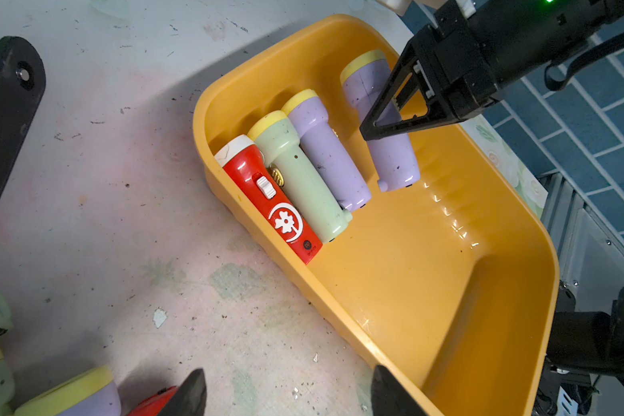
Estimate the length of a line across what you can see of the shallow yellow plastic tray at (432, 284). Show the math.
True span ≈ 35.0 cm
Edges: (249, 60), (536, 385)
Span in the image = √((536 - 249)² + (385 - 60)²) = 434 px
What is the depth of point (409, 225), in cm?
32.4
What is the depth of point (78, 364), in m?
0.18
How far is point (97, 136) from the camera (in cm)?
22.9
